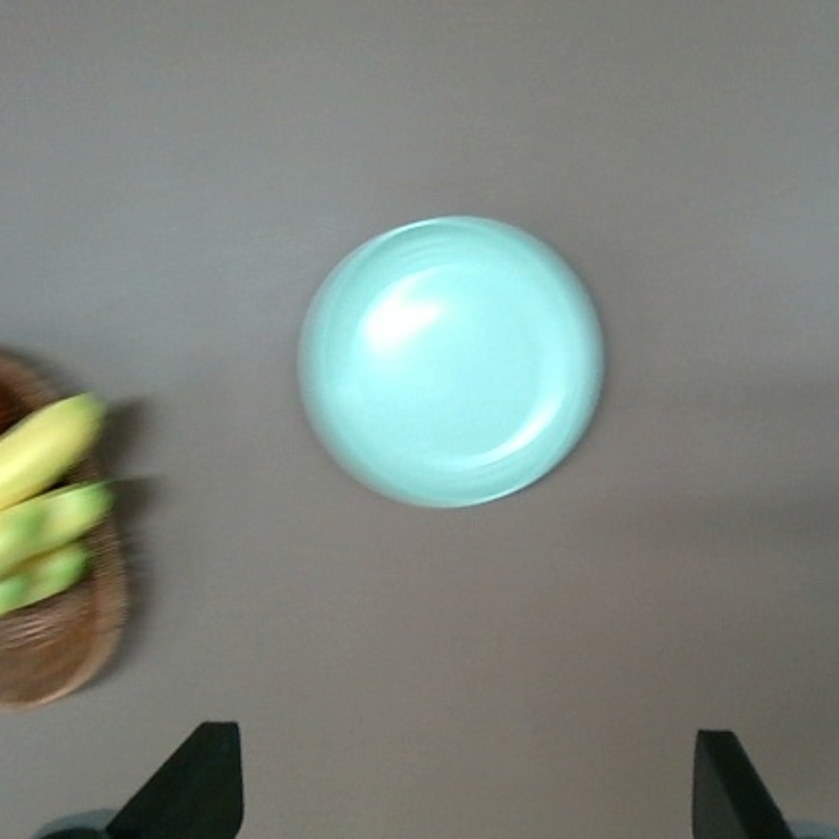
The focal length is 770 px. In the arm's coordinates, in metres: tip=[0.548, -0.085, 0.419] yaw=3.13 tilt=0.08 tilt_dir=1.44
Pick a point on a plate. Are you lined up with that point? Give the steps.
Plate: at (452, 348)
Going straight down, the gripper lands at: (508, 476)
Error right in the picture: about -0.038 m
Error up in the picture: about 0.092 m
Picture right, in the arm's axes = (cos(yaw), sin(yaw)) = (cos(3.13), sin(3.13)) = (-1.000, 0.012)
Picture up, in the arm's axes = (-sin(yaw), cos(yaw)) = (-0.012, -1.000)
Move = error right * picture right + error up * picture up = -0.038 * (-1.000, 0.012) + 0.092 * (-0.012, -1.000) = (0.037, -0.092) m
Target = tip + move = (0.548, -0.085) + (0.037, -0.092) = (0.585, -0.177) m
Length of the move = sqrt(0.037^2 + (-0.092)^2) = 0.099 m
Lined up (within 0.02 m)? 0.099 >= 0.02, so no
